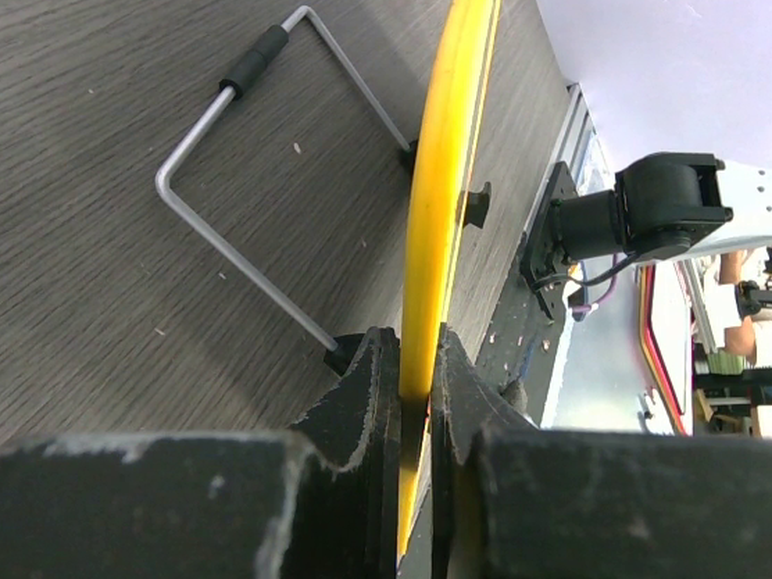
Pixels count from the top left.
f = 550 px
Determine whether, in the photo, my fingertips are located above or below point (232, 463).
above
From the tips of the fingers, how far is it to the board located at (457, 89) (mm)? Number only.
87
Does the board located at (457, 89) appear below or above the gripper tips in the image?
above
